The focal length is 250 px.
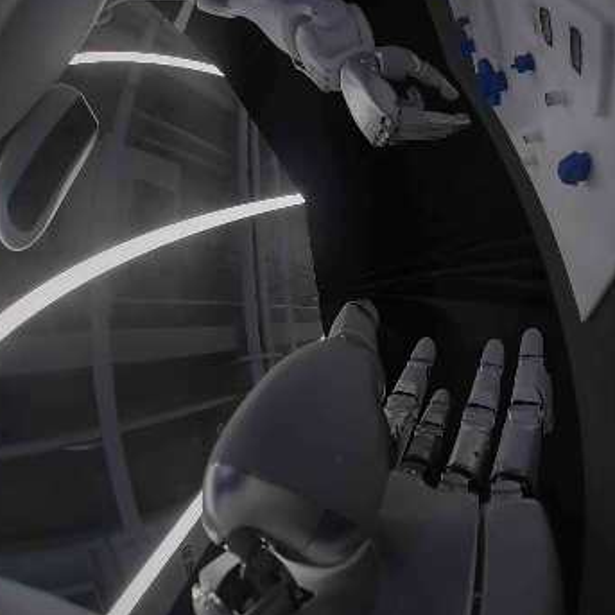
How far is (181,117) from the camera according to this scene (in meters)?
2.449

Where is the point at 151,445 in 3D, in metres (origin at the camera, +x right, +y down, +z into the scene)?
(-1.485, 0.979, 1.925)

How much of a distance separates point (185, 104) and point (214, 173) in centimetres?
81.9

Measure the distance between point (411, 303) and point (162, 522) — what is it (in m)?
2.465

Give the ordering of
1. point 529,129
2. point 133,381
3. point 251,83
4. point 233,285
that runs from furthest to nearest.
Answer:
point 233,285 > point 133,381 > point 251,83 > point 529,129

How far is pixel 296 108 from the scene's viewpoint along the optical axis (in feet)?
4.028

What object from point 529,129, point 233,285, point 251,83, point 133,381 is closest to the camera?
point 529,129

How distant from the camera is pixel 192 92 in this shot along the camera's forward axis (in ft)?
8.403

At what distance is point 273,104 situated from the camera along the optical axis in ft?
4.166

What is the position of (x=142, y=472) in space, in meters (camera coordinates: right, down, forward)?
(-1.563, 1.155, 1.812)

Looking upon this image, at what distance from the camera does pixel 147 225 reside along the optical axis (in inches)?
82.22

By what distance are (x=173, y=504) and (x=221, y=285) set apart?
1.860 m

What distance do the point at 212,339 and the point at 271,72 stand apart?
1.732 m

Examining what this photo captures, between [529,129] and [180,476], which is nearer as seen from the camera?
[529,129]

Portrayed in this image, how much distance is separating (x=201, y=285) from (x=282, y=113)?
167.4cm

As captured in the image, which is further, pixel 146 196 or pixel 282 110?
pixel 146 196

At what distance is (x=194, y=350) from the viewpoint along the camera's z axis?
79.60 inches

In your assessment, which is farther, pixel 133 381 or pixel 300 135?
pixel 133 381

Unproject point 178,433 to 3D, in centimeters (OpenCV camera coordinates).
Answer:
(-128.4, 94.0, 212.4)

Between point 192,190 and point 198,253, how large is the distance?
1.911 feet

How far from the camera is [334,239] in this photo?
148.3 centimetres

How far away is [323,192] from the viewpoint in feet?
4.878

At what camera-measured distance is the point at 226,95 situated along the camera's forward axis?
2905mm
